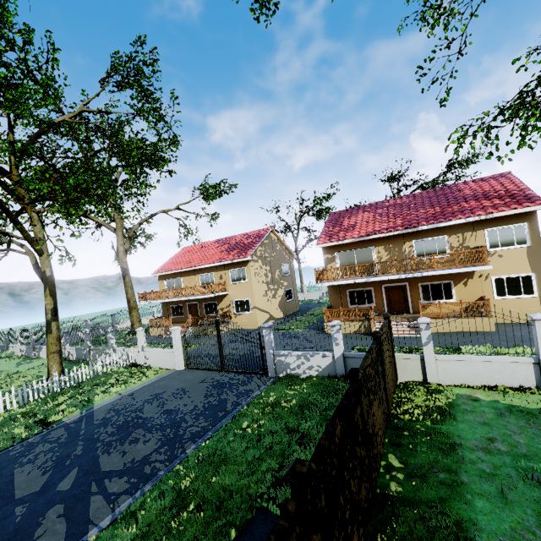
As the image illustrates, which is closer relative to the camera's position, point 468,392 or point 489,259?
point 468,392

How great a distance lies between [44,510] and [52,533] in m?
1.04

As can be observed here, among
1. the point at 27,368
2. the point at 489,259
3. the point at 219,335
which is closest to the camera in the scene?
the point at 219,335

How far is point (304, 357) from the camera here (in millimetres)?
12273

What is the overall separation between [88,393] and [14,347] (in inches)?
874

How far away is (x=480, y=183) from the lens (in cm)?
1988

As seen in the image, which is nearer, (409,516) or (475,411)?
(409,516)

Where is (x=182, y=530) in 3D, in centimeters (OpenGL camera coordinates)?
(-169, -498, -519)

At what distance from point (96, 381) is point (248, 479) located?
12.9 metres

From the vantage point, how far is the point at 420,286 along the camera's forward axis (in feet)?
61.5

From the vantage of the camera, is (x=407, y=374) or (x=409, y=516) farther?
(x=407, y=374)

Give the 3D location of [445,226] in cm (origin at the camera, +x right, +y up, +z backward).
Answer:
(1158, 287, -1786)

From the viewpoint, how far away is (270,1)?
18.8 meters

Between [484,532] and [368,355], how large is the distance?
328 centimetres

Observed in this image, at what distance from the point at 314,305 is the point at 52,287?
2739cm

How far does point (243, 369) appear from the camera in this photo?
14.6 meters

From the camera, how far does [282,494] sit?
227 inches

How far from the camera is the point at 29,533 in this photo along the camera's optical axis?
588 cm

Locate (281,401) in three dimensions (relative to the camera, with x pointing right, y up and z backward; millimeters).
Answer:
(397, -4904, -10156)

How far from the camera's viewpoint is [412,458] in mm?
6254

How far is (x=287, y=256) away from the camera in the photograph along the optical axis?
108 feet

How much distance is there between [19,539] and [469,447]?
33.4 feet

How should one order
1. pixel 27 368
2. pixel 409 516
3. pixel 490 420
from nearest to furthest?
1. pixel 409 516
2. pixel 490 420
3. pixel 27 368
